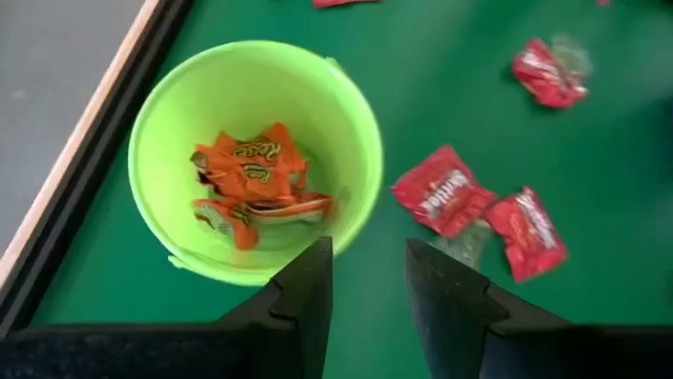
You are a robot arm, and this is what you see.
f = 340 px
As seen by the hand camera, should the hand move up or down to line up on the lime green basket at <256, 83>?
up
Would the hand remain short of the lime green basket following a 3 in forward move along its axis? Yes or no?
yes
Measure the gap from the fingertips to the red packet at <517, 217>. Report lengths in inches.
around 10.8 in
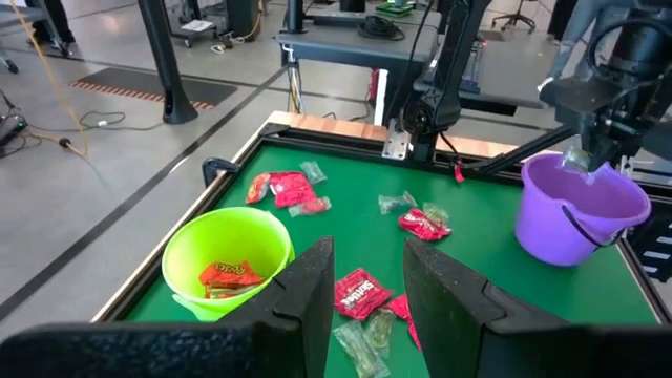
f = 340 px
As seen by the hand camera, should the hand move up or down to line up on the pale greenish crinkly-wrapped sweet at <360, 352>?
down
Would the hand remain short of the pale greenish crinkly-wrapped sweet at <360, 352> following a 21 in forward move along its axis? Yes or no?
no
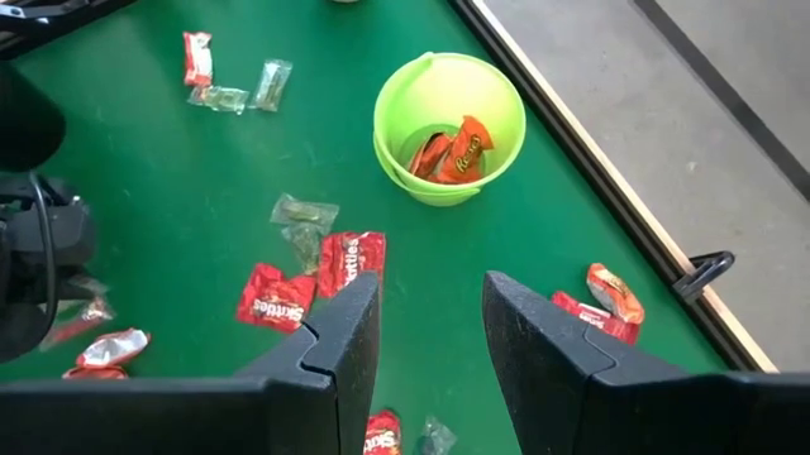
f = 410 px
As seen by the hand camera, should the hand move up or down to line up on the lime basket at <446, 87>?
up
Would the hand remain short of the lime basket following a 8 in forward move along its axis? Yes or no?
yes
